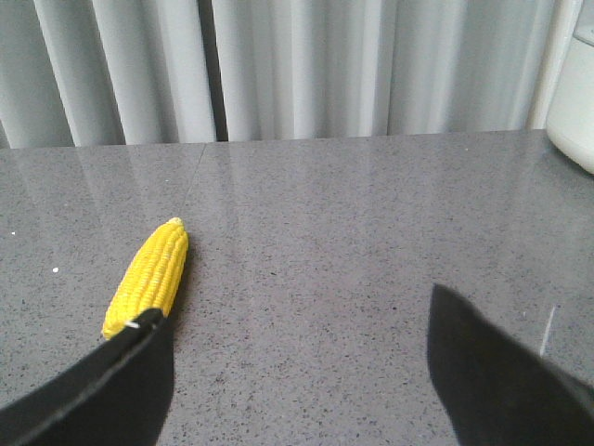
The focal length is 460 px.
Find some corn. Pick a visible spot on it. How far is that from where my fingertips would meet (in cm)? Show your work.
Where the fingertips would meet: pixel (306, 337), depth: about 11.7 cm
Corn: pixel (149, 283), depth: about 39.0 cm
Forward = object depth - fingertip depth = 39.0 - 11.7 = 27.3 cm
Right of the fingertips: about -12.6 cm
Down from the fingertips: about 2.9 cm
Distance = sqrt(forward^2 + right^2 + down^2) = sqrt(27.3^2 + (-12.6)^2 + 2.9^2) = 30.2 cm
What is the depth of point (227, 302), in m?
0.436
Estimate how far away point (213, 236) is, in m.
0.533
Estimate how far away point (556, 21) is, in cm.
70.0
